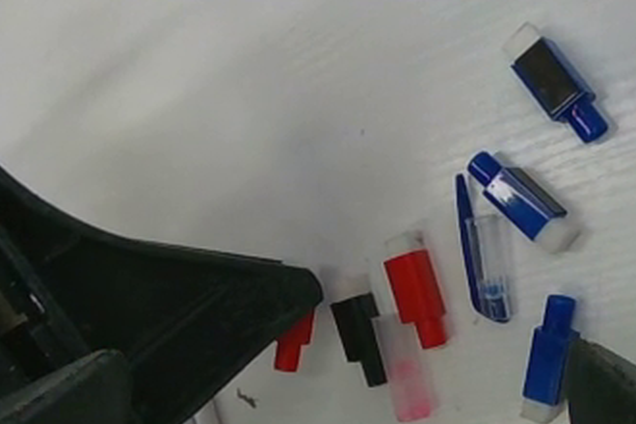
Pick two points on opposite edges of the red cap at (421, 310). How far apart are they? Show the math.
Real size ≈ 3.3 cm
Endpoints: (404, 254), (433, 346)
Size in pixels = √((433 - 404)² + (346 - 254)²) = 96 px
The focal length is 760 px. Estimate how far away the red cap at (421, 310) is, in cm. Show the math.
Depth = focal length × real size / size in pixels = 760 × 3.3 / 96 = 26.1 cm
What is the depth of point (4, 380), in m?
0.197
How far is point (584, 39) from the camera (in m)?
0.231
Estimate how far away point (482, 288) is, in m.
0.253
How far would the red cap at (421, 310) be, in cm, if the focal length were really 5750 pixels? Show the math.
Depth = focal length × real size / size in pixels = 5750 × 3.3 / 96 = 197.7 cm
